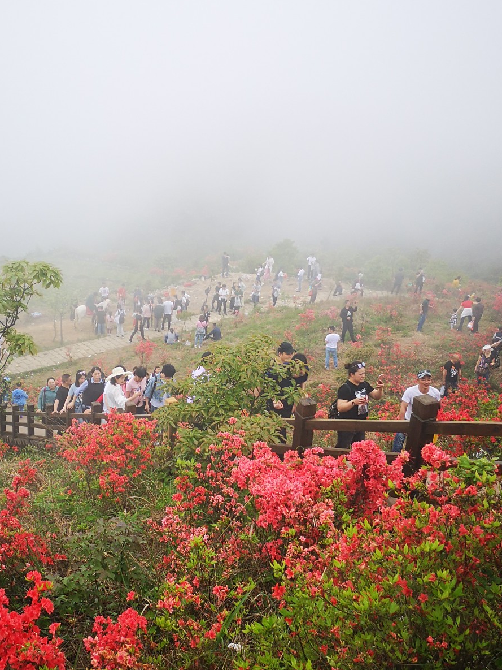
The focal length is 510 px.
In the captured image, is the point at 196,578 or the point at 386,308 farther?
the point at 386,308

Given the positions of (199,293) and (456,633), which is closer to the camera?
(456,633)

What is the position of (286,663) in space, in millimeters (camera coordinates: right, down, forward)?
(156, 1580, 2473)

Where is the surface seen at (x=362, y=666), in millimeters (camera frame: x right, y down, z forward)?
(456, 1400, 2205)

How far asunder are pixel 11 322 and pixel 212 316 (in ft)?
86.2

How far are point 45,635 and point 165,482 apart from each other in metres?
2.40

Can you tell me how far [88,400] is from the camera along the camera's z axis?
1074 cm

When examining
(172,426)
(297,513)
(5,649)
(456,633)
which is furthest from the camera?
(172,426)

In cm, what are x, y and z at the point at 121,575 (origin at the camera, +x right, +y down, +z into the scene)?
(-97, 179, 368)

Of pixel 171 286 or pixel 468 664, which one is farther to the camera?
pixel 171 286

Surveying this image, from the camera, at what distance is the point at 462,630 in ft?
7.58

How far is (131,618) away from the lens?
2561 mm

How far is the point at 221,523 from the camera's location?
3729 millimetres

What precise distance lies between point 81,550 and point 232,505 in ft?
4.03

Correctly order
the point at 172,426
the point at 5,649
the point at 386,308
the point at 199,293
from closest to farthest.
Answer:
the point at 5,649 → the point at 172,426 → the point at 386,308 → the point at 199,293

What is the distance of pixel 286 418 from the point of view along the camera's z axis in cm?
731

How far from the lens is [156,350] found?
25945 millimetres

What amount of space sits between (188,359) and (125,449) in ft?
56.3

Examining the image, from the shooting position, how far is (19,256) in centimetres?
6886

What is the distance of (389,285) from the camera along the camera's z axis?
38199 millimetres

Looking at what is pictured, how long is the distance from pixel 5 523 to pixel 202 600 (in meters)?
2.26

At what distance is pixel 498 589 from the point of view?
2400 millimetres

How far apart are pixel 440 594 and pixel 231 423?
10.5ft
